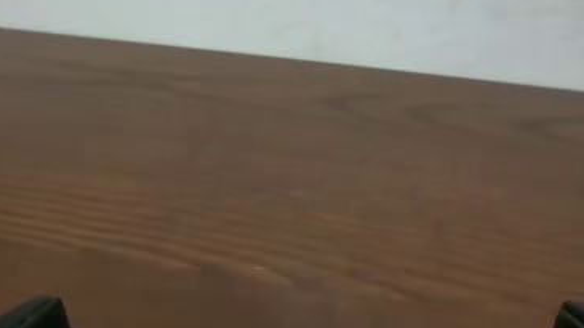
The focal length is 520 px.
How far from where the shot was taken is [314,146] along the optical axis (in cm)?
46.2

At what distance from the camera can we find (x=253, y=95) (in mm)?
535

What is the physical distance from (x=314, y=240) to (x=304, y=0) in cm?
32.7

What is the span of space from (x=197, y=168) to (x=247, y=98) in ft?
0.435

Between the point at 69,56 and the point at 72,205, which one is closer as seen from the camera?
the point at 72,205

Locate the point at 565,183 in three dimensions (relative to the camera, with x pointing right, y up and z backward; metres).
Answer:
(0.233, -0.016, -0.434)

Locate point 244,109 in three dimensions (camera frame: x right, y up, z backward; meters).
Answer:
(-0.047, 0.054, -0.511)

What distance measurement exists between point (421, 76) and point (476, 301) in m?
0.340

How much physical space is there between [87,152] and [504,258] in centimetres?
33.2

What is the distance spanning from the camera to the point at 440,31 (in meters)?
0.584

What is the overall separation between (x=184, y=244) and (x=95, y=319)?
75 millimetres

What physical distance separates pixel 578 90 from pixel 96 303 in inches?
22.08

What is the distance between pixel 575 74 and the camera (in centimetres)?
59.0

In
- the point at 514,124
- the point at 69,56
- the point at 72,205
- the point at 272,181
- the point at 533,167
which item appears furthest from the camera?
the point at 69,56

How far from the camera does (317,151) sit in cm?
45.4

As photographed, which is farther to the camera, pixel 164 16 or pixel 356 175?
pixel 164 16

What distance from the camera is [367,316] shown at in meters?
0.308

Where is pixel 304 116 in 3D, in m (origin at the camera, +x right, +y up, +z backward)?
(0.013, 0.047, -0.506)

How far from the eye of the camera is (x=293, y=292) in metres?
0.321

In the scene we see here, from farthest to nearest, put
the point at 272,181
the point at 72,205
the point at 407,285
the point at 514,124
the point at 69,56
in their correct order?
the point at 69,56 → the point at 514,124 → the point at 272,181 → the point at 72,205 → the point at 407,285

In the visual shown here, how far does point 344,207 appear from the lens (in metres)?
0.392

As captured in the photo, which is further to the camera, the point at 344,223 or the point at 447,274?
the point at 344,223

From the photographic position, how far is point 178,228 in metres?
0.364
